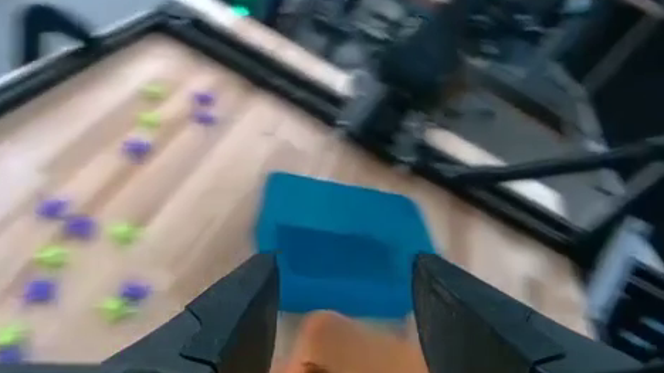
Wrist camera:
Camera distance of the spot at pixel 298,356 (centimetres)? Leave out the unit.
40.7
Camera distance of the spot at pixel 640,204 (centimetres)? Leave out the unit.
65.1
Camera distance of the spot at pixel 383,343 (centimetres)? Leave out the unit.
37.6
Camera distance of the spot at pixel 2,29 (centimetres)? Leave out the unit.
184.6
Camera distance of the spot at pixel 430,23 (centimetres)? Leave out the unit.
61.2
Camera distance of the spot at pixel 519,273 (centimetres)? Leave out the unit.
64.7
